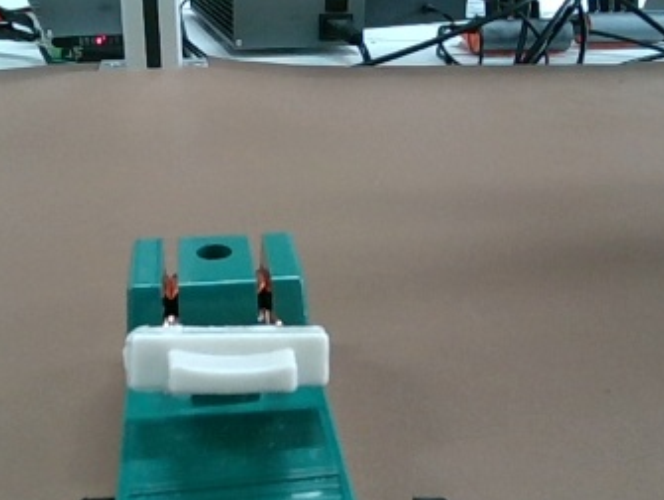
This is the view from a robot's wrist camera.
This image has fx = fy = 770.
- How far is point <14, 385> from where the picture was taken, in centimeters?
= 21.0
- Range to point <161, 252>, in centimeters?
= 18.5
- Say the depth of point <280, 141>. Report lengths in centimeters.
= 41.7
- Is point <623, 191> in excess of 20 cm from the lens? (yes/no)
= yes
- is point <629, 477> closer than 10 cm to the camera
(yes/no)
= no
